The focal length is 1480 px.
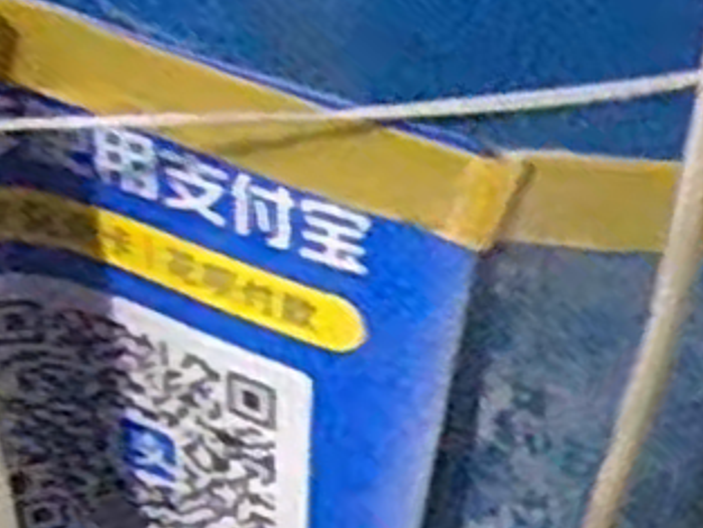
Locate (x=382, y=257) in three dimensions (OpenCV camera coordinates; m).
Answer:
(0.005, -0.001, 0.230)

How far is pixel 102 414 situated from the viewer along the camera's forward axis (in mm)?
282

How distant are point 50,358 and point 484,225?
96 mm

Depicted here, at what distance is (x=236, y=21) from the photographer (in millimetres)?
227

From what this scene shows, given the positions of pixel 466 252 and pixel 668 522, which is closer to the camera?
pixel 466 252

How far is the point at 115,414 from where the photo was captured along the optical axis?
28.1 centimetres

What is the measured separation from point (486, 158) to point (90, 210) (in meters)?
0.073

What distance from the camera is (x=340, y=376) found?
0.805ft

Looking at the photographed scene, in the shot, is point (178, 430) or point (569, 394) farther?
point (178, 430)

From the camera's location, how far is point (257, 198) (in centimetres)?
23.3

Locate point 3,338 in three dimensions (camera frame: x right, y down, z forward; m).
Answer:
(-0.061, 0.013, 0.275)

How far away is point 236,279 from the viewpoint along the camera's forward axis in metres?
0.245

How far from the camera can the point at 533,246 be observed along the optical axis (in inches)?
8.63

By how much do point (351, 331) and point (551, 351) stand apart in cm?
3.2

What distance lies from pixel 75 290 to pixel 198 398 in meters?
0.028

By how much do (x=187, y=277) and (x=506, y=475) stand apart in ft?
0.203

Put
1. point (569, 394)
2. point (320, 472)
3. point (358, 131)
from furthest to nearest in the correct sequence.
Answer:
point (320, 472) → point (569, 394) → point (358, 131)

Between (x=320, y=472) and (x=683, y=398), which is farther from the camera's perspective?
(x=320, y=472)

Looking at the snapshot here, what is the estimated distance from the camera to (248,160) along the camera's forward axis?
9.10 inches

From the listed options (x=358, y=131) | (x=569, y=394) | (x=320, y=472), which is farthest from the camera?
(x=320, y=472)

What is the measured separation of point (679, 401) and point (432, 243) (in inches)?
1.88

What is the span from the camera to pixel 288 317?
0.245 metres

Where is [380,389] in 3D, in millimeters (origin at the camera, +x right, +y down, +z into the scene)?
(5, 20, 242)
